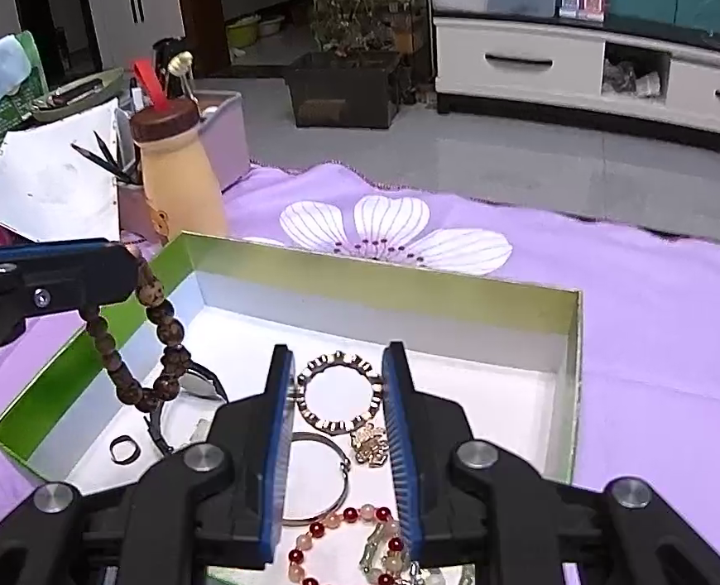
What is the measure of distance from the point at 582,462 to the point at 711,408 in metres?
0.107

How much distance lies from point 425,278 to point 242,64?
2777 mm

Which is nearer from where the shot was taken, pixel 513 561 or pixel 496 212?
pixel 513 561

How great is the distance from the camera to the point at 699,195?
50.62 inches

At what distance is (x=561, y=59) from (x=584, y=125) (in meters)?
0.270

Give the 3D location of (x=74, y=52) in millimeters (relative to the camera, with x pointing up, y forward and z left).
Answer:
(1850, 3250, 2283)

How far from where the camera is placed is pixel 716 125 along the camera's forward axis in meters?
1.382

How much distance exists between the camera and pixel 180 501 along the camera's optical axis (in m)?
0.069

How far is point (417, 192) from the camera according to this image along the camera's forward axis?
0.514 m

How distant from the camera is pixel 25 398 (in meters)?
0.238

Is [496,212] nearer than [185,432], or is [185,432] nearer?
[185,432]

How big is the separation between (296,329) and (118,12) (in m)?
2.947

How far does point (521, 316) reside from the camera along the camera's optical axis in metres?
0.297

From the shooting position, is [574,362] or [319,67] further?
[319,67]

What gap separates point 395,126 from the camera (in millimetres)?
1776

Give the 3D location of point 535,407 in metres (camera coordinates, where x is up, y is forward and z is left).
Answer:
(-0.074, 0.301, -0.109)

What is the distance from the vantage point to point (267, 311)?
14.63 inches
